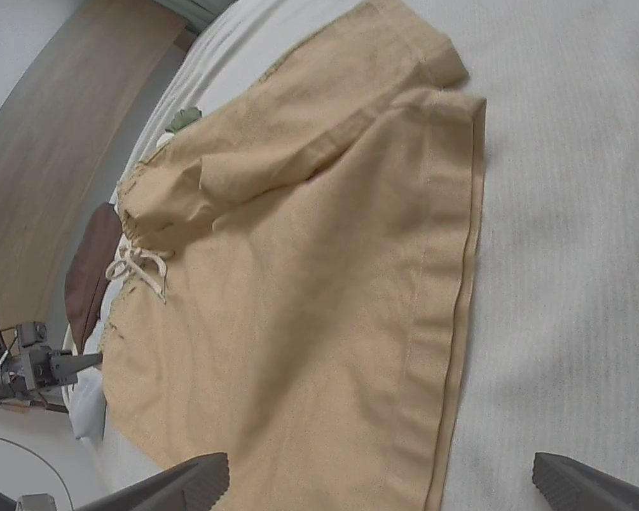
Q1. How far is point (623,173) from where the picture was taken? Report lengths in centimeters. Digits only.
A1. 9.2

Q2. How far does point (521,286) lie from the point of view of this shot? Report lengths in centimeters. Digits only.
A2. 10.9

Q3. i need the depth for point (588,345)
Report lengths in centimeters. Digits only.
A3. 8.4

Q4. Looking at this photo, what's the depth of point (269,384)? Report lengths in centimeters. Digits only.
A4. 18.4

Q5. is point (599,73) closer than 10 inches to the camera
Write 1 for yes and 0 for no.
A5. 1

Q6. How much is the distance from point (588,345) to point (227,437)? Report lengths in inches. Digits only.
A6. 8.7

